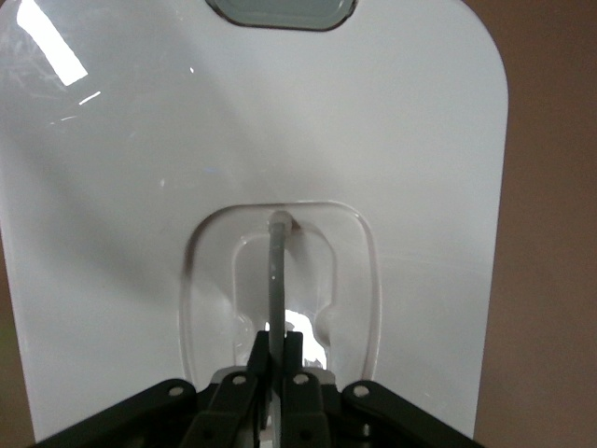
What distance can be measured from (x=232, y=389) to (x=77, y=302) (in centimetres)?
9.6

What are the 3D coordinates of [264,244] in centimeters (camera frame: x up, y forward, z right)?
(-0.8, 17.4, -1.8)

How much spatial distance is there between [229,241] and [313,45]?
9.7 cm

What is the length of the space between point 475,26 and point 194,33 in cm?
13.0

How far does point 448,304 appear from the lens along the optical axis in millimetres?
202

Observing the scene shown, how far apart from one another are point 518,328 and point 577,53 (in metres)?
0.314

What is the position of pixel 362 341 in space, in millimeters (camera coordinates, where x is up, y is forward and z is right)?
(-62, 196, 33)

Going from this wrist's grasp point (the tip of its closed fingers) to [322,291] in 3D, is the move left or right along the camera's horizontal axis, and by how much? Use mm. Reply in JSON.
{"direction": "right", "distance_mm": 21}

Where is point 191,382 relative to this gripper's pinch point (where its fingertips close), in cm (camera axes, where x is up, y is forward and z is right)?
(-1.6, 1.9, -4.6)

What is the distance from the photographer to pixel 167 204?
0.541 ft

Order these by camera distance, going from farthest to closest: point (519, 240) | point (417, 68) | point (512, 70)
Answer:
point (519, 240) → point (512, 70) → point (417, 68)

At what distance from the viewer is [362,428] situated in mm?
105

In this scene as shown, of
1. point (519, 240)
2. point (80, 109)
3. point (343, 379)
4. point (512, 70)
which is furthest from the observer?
point (519, 240)

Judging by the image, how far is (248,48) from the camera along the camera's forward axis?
15.4 cm

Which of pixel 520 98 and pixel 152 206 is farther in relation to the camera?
pixel 520 98

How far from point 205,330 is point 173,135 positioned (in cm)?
9.4

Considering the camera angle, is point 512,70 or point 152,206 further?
point 512,70

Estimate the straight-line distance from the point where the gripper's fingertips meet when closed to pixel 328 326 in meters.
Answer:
0.038

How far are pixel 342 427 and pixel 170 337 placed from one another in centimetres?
10.2

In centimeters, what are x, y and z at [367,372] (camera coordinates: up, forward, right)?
(-8.1, 20.2, 3.7)

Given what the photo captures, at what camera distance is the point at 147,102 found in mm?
156

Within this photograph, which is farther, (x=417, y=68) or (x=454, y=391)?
(x=454, y=391)

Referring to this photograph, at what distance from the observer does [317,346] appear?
0.192 m

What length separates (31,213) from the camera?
149 mm

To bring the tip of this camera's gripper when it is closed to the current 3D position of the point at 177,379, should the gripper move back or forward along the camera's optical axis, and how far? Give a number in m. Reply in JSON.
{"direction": "back", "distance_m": 0.049}

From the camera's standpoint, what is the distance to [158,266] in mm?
170

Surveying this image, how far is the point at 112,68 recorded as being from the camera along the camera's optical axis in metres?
0.148
